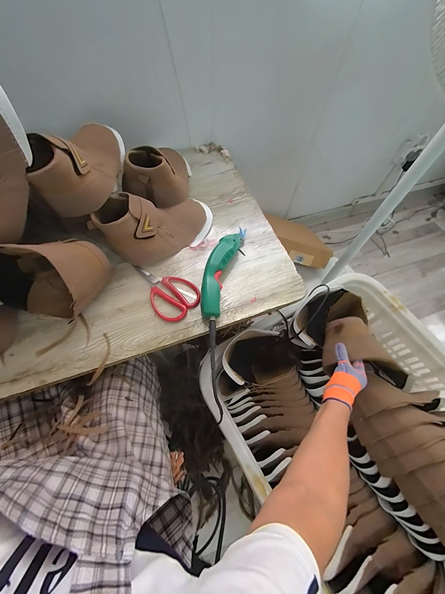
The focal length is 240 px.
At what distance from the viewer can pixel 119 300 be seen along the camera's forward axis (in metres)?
0.515

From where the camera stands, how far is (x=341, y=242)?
1.359 m

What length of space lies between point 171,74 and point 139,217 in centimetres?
48.3

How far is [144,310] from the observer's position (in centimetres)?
50.6

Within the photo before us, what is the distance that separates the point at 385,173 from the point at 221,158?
1.022m

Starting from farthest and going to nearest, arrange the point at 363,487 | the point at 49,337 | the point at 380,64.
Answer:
the point at 380,64 → the point at 363,487 → the point at 49,337

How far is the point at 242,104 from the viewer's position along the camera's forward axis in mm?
800

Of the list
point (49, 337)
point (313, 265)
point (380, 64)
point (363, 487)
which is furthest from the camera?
point (313, 265)

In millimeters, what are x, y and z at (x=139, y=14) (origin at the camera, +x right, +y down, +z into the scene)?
(-178, -604, 517)

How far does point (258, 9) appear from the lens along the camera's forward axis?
0.590m

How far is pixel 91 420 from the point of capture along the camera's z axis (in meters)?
0.455

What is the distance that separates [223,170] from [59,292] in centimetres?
56.1

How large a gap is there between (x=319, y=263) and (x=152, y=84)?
2.979 ft

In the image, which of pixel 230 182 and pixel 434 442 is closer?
pixel 434 442

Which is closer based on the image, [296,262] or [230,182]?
[230,182]

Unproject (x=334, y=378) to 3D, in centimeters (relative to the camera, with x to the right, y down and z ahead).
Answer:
(23.0, 16.8, 49.8)

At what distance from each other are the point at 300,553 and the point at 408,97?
53.97 inches

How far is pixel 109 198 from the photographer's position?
504 millimetres

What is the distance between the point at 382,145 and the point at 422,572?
56.57 inches

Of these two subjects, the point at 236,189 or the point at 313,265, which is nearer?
the point at 236,189

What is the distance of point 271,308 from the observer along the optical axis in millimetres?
518

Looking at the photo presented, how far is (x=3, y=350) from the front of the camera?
450 mm

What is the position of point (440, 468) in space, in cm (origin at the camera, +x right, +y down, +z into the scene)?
(43.3, 34.0, 48.1)
